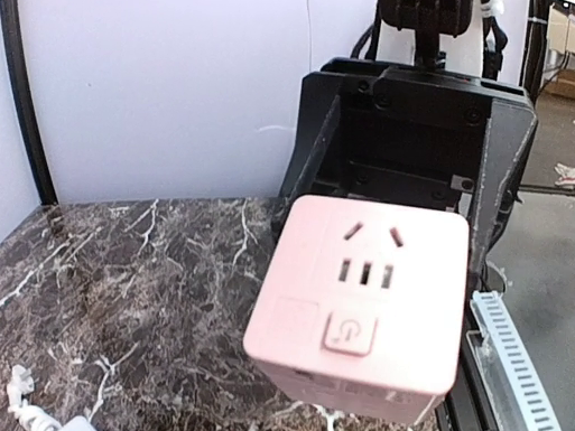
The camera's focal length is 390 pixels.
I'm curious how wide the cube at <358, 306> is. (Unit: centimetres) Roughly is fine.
6 centimetres
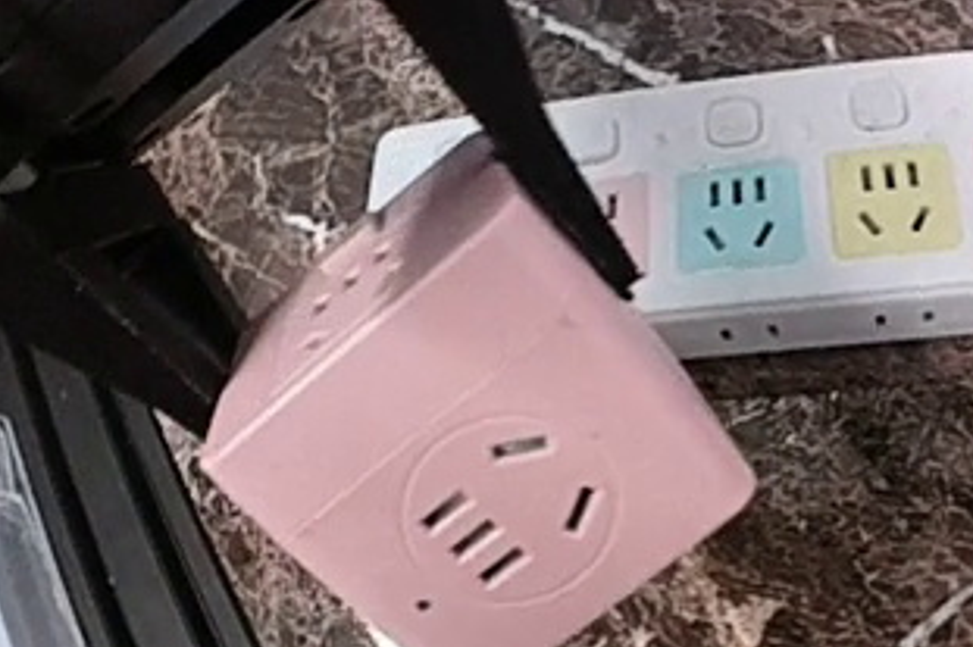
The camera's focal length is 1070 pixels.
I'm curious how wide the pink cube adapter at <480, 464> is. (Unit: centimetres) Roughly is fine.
6 centimetres
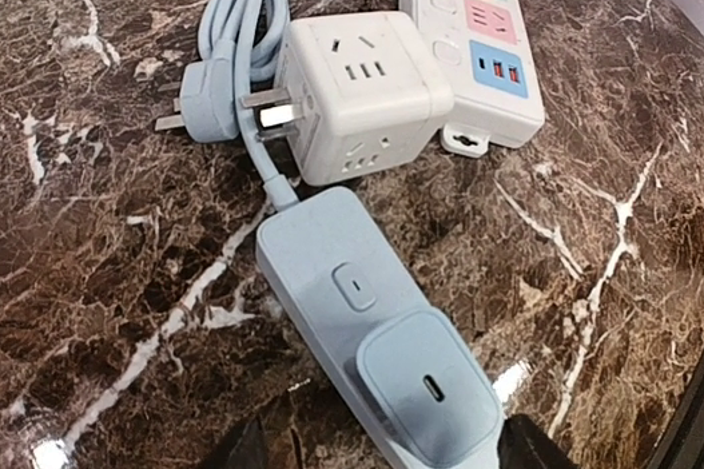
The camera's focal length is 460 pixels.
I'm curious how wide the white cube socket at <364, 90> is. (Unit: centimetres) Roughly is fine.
7 centimetres
